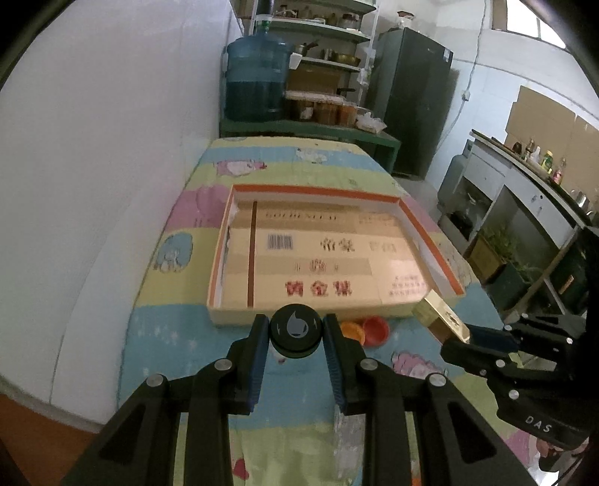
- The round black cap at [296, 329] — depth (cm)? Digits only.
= 11.5
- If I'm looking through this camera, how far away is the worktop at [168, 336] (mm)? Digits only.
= 190
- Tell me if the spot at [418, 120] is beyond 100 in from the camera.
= no
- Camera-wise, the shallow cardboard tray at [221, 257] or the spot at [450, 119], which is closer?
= shallow cardboard tray at [221, 257]
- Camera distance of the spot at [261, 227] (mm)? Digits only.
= 310
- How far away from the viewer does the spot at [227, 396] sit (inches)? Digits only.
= 2.7
